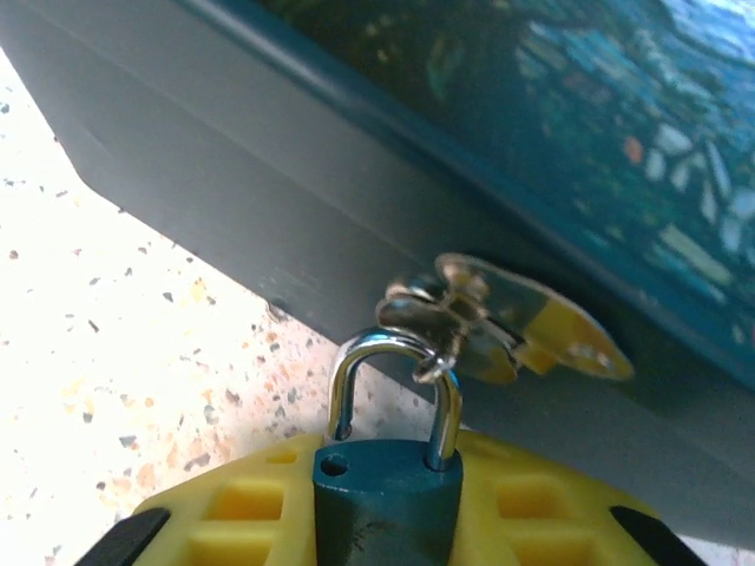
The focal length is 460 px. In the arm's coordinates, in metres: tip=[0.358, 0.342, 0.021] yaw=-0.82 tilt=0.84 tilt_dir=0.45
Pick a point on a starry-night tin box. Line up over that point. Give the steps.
Starry-night tin box: pixel (295, 202)
Going straight down, the gripper lands at: (386, 459)
Gap right in the image ≈ -0.026 m
Gap up in the image ≈ 0.031 m
Image right, in the arm's axes = (cos(yaw), sin(yaw)) = (cos(-0.82), sin(-0.82)) = (0.682, -0.731)
Image up, in the arm's axes = (-sin(yaw), cos(yaw)) = (0.731, 0.682)
Move = gap right × image right + gap up × image up = -0.026 × (0.682, -0.731) + 0.031 × (0.731, 0.682) = (0.005, 0.040) m
Goal = tip + move = (0.358, 0.342) + (0.005, 0.040) = (0.363, 0.382) m
Distance to move = √(0.005² + 0.040²) = 0.040 m
Already lined up (within 0.02 m)? 0.040 ≥ 0.02, so no
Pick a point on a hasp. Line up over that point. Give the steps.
Hasp: pixel (531, 324)
Going straight down, the gripper lands at: (386, 459)
Gap right in the image ≈ -0.001 m
Gap up in the image ≈ 0.015 m
Image right, in the arm's axes = (cos(yaw), sin(yaw)) = (cos(-0.82), sin(-0.82)) = (0.682, -0.731)
Image up, in the arm's axes = (-sin(yaw), cos(yaw)) = (0.731, 0.682)
Move = gap right × image right + gap up × image up = -0.001 × (0.682, -0.731) + 0.015 × (0.731, 0.682) = (0.010, 0.011) m
Goal = tip + move = (0.358, 0.342) + (0.010, 0.011) = (0.368, 0.353) m
Distance to move = √(0.010² + 0.011²) = 0.015 m
Already lined up (within 0.02 m)? 0.015 < 0.02, so yes
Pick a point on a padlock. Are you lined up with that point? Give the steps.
Padlock: pixel (387, 501)
Going straight down, the gripper lands at: (386, 459)
Gap right in the image ≈ -0.008 m
Gap up in the image ≈ -0.005 m
Image right, in the arm's axes = (cos(yaw), sin(yaw)) = (cos(-0.82), sin(-0.82)) = (0.682, -0.731)
Image up, in the arm's axes = (-sin(yaw), cos(yaw)) = (0.731, 0.682)
Move = gap right × image right + gap up × image up = -0.008 × (0.682, -0.731) + (-0.005) × (0.731, 0.682) = (-0.009, 0.002) m
Goal = tip + move = (0.358, 0.342) + (-0.009, 0.002) = (0.349, 0.344) m
Distance to move = √((-0.009)² + 0.002²) = 0.009 m
Lined up (within 0.02 m)? 0.009 < 0.02, so yes
